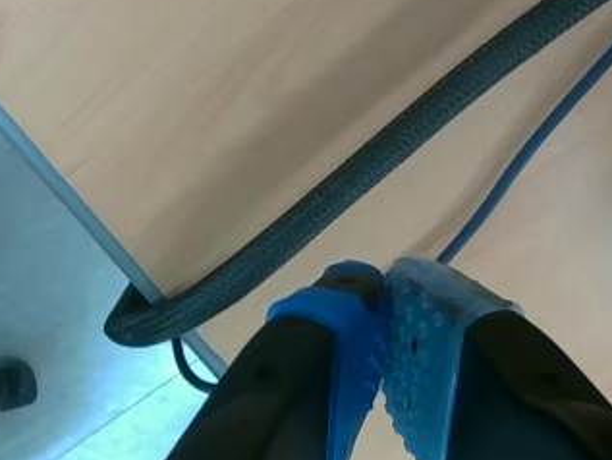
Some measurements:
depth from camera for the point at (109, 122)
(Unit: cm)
It's 29.2 centimetres away.
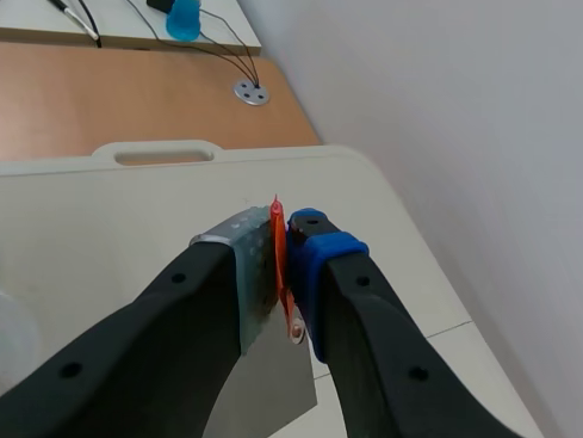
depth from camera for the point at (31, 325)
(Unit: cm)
It's 36.5 centimetres away.
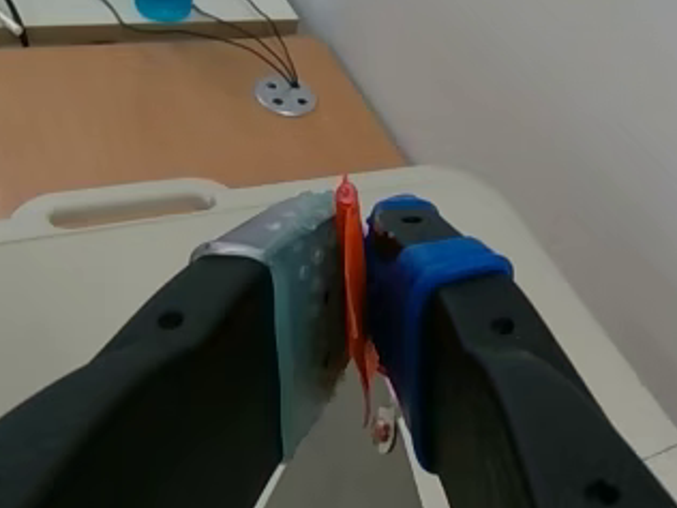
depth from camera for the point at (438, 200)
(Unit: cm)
It's 61.2 centimetres away.
